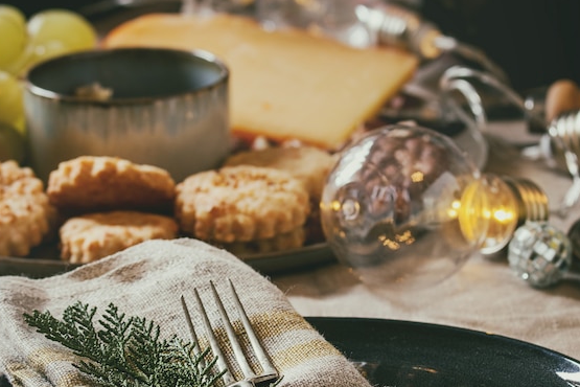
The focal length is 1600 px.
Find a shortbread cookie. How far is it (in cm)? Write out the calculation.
Location: (240, 204)
Endpoints: (176, 206), (308, 201)
Apparent size = sqrt((308 - 176)^2 + (206 - 201)^2) = 132 px
True size ≈ 5.7 cm
Distance = focal length * true size / apparent size = 1600 * 5.7 / 132 = 69.1 cm
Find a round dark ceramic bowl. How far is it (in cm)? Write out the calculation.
Location: (129, 108)
Endpoints: (26, 108), (227, 110)
Apparent size = sqrt((227 - 26)^2 + (110 - 108)^2) = 201 px
True size ≈ 9.3 cm
Distance = focal length * true size / apparent size = 1600 * 9.3 / 201 = 74.0 cm
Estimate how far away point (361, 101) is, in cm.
85.4
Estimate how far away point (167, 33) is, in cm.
97.5
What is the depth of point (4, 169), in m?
0.712
